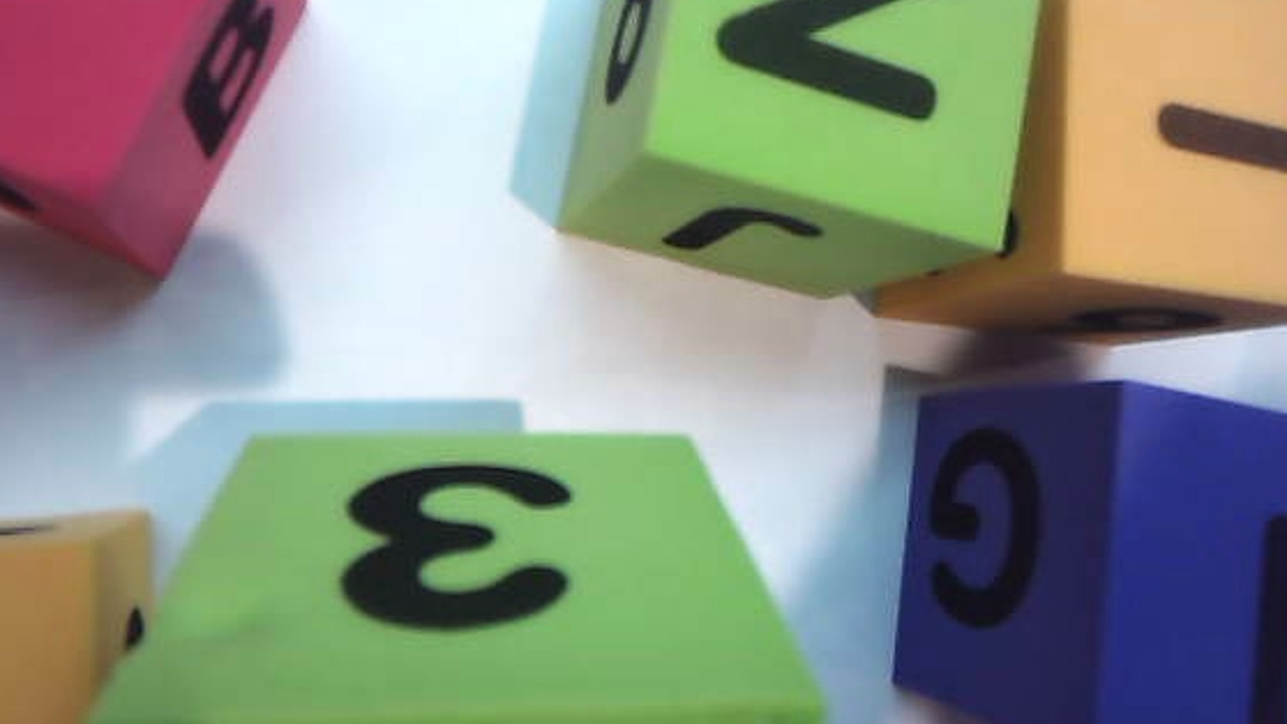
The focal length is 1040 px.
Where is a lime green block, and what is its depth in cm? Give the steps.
Location: (439, 660)
Edges: (128, 662), (801, 662)
Span in pixels = 801 − 128 = 673 px
Actual span ≈ 4.8 cm
Distance from the camera = focal length × actual span ÷ span in pixels = 1040 × 4.8 ÷ 673 = 7.4 cm
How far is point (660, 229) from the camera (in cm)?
16.2
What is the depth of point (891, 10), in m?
0.137
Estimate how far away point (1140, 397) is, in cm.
14.2
